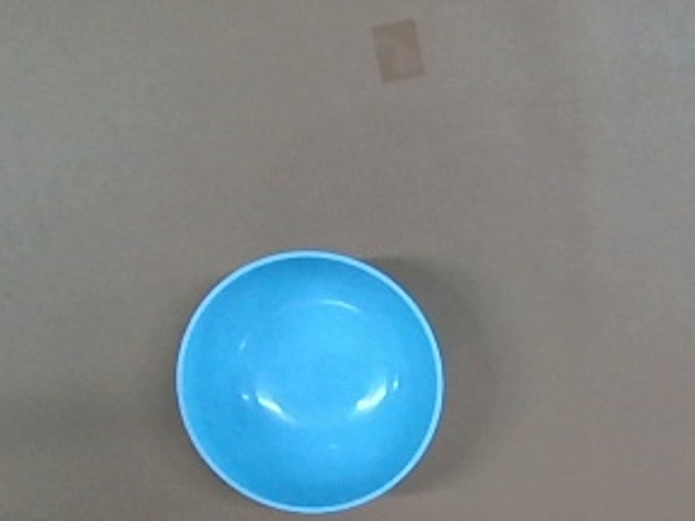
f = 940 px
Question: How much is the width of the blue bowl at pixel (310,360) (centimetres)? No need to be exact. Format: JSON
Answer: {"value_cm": 14}

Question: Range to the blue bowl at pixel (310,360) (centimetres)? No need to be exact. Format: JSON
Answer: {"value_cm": 51}

